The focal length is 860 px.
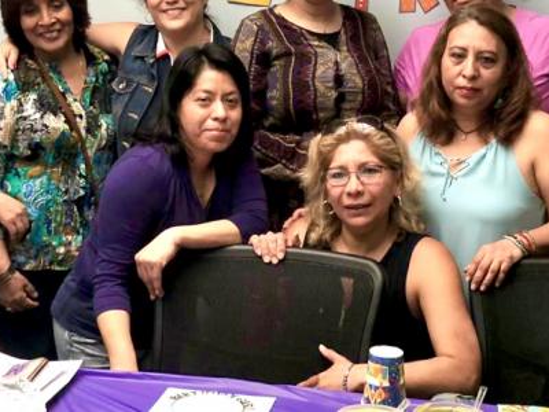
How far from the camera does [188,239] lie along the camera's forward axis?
5.80 ft

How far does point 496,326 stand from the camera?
172 centimetres

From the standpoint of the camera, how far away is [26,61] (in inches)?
86.5

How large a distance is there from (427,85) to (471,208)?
0.32 meters

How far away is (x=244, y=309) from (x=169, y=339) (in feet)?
0.58

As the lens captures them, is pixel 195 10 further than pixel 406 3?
No

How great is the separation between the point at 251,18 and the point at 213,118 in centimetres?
56

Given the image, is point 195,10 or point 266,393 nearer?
point 266,393

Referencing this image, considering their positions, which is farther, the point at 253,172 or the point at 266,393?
the point at 253,172

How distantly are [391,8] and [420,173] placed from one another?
95 centimetres

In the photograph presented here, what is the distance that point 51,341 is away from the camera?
2460 millimetres

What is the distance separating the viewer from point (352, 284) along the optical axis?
1.69 meters

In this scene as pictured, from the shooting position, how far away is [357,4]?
2728 millimetres

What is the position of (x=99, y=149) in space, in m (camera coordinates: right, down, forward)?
(-0.45, -0.15, 2.22)

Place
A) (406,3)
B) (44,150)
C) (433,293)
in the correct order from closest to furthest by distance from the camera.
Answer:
(433,293) → (44,150) → (406,3)

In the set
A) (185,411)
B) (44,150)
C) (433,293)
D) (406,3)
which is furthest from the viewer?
(406,3)

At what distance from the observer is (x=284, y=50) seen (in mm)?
2248

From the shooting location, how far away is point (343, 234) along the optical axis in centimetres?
190

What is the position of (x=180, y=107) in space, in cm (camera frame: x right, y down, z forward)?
(-21, -21, 188)

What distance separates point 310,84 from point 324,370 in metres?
0.82

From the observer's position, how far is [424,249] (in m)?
1.76

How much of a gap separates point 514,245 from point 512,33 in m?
0.50

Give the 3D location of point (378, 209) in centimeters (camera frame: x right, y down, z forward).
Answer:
(22, 1, 182)
